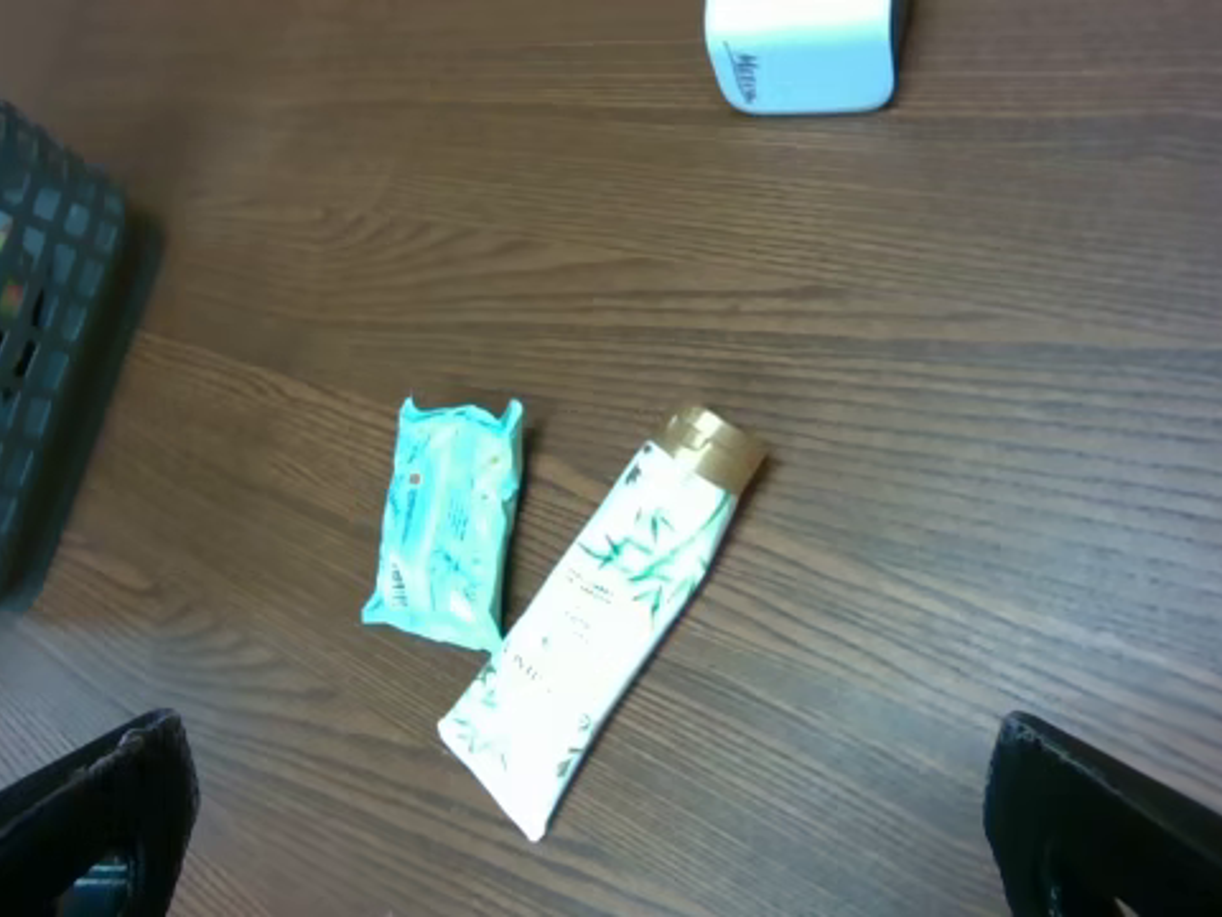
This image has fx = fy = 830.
(1) Tell me the x, y and z of the teal packet as seen from the camera, in mm, with x right, y up, z forward.
Solution: (-68, -16, 432)
